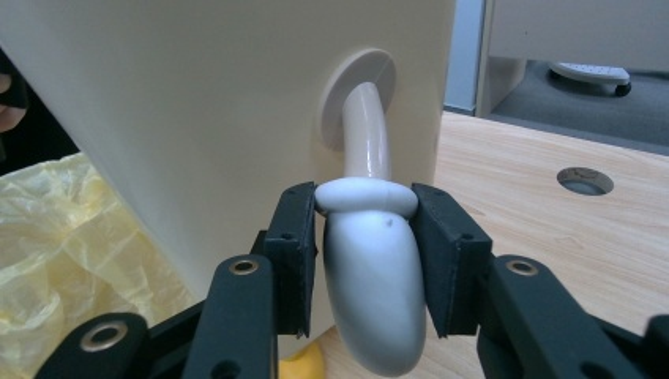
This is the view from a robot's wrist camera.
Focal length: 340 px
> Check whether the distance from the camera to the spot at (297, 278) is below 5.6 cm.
nope
